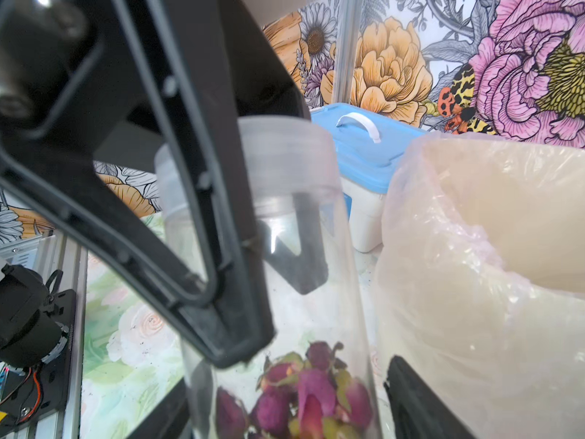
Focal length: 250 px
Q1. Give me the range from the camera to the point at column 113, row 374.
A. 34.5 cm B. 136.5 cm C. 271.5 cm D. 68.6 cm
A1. A.

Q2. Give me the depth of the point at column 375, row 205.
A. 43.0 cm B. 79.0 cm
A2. A.

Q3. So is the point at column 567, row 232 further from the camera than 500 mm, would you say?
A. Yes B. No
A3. B.

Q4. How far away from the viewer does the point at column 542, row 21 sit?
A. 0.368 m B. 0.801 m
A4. A.

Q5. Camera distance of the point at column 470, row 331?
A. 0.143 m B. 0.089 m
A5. A.

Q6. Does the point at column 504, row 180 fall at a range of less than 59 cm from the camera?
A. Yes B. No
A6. A.

